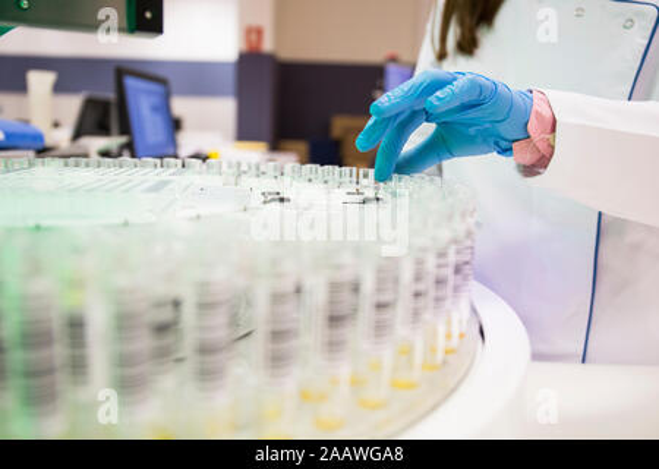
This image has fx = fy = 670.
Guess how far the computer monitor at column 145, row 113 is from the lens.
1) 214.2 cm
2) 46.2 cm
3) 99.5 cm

1)

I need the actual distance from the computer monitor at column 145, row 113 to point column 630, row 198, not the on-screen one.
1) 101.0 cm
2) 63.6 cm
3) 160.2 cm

3)

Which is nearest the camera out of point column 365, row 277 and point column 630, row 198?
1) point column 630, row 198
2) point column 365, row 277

2)

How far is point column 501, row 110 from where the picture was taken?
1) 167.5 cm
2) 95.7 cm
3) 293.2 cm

2)

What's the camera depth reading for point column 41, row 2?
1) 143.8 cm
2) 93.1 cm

2)

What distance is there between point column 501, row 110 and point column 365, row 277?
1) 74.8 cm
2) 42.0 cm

2)

